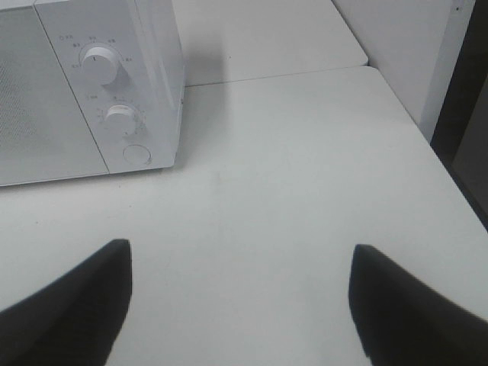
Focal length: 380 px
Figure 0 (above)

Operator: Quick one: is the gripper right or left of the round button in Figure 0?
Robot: right
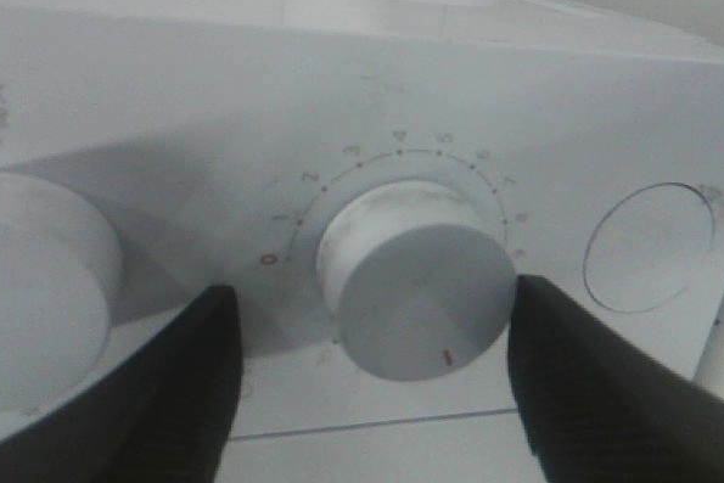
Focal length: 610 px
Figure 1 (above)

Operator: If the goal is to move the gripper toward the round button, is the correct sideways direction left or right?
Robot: right
